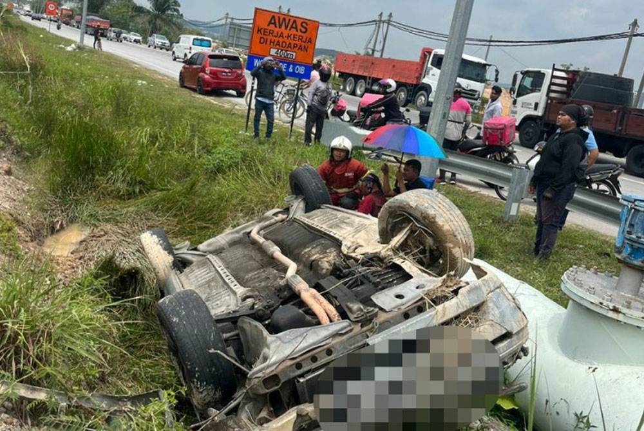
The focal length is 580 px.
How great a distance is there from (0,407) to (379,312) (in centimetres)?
174

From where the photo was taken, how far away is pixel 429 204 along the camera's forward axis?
357 centimetres

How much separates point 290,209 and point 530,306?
1.98 meters

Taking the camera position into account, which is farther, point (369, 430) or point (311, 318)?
point (311, 318)

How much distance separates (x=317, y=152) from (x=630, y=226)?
234 inches

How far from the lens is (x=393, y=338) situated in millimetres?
1933

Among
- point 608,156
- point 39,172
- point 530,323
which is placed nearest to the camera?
point 530,323

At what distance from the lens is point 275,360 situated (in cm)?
255

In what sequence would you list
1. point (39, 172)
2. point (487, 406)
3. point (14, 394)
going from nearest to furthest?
1. point (487, 406)
2. point (14, 394)
3. point (39, 172)

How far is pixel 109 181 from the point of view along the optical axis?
5.84 meters

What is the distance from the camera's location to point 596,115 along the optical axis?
51.5ft

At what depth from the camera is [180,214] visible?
5.83 meters

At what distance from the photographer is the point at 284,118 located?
14734 millimetres

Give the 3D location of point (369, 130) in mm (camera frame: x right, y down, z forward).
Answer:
(893, -1576, 10781)

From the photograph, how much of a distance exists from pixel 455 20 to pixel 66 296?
15.7ft

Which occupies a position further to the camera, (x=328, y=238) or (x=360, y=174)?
(x=360, y=174)

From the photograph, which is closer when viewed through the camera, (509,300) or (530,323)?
(509,300)

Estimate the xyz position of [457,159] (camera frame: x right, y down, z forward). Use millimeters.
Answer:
(1937, -805, 8281)

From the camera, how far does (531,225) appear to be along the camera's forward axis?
734 centimetres

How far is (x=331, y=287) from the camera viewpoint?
315cm

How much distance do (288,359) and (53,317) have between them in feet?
4.11

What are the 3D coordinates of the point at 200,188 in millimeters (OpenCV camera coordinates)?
(-1291, -284, 6160)

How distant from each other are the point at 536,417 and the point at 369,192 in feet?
8.97
